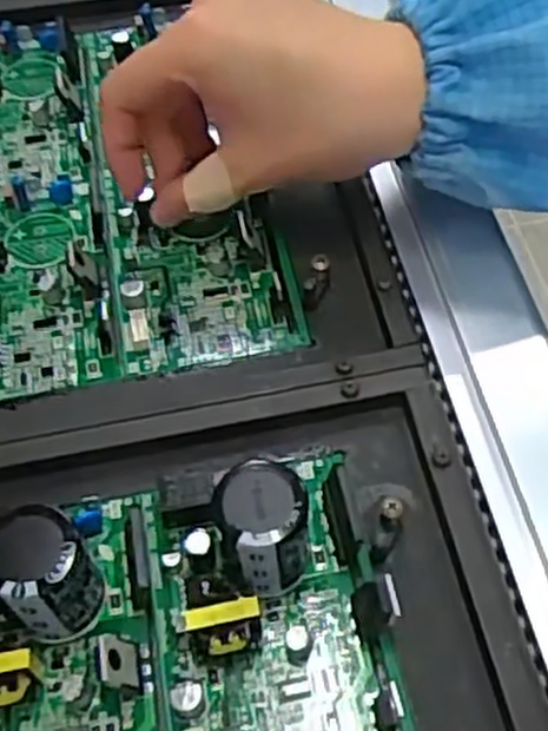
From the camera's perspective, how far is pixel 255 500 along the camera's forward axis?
280mm

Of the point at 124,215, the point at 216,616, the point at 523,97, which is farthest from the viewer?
the point at 124,215

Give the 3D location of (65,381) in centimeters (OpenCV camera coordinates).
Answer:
(-8.1, 0.6, 35.3)

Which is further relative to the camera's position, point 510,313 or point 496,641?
point 510,313

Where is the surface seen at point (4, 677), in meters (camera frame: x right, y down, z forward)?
(-0.080, 0.093, 0.274)

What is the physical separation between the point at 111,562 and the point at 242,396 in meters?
0.07

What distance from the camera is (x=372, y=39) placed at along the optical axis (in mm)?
331

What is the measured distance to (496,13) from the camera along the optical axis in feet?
1.02

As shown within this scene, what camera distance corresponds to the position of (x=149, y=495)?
32.4 cm

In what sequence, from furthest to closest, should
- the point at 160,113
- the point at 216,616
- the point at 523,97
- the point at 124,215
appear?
the point at 124,215 > the point at 160,113 > the point at 523,97 > the point at 216,616

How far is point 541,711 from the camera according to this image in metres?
0.28

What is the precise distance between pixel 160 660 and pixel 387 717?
7.4cm

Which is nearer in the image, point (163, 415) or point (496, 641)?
point (496, 641)

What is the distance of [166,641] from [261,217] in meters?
0.18

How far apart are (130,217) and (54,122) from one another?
8.0cm

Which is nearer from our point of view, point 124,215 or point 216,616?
point 216,616

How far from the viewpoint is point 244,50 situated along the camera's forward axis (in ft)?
1.03

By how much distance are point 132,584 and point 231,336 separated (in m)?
0.11

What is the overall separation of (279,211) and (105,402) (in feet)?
0.39

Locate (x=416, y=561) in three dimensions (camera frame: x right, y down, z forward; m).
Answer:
(0.049, 0.067, 0.308)

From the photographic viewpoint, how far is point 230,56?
315 millimetres

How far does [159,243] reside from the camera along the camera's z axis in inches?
15.29

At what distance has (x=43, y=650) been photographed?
29.7 centimetres
